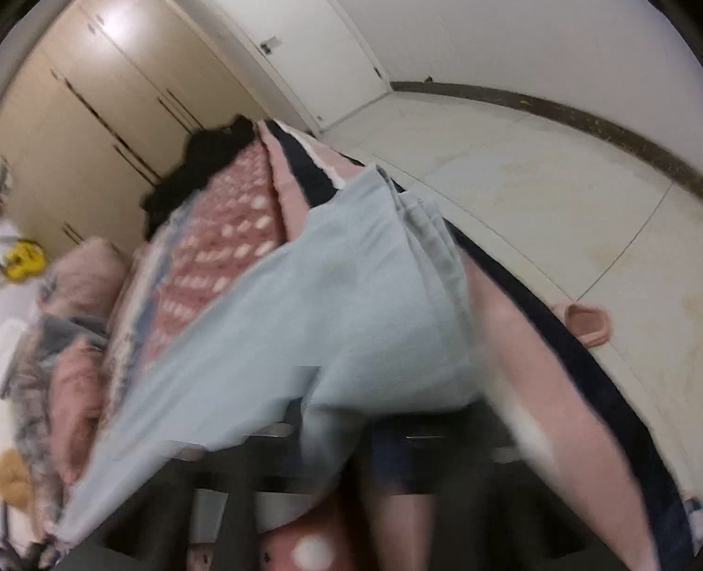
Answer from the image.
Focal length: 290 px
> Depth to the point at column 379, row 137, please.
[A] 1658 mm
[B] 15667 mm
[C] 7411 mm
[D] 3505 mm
[A]
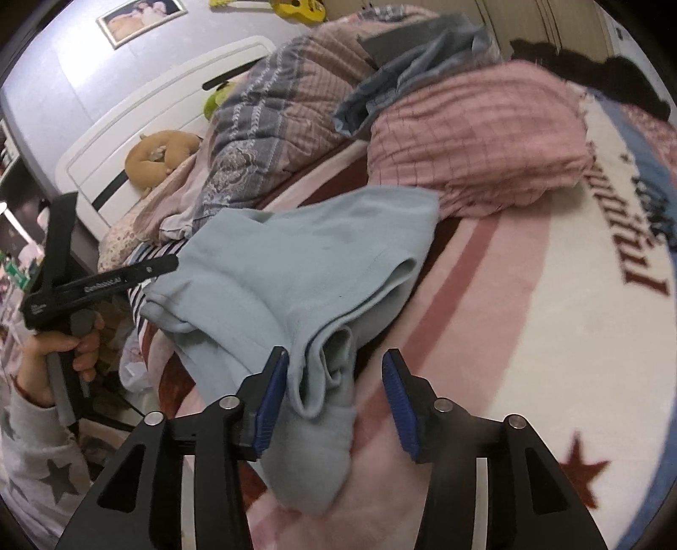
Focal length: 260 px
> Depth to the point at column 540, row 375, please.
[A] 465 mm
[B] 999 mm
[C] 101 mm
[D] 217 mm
[C]
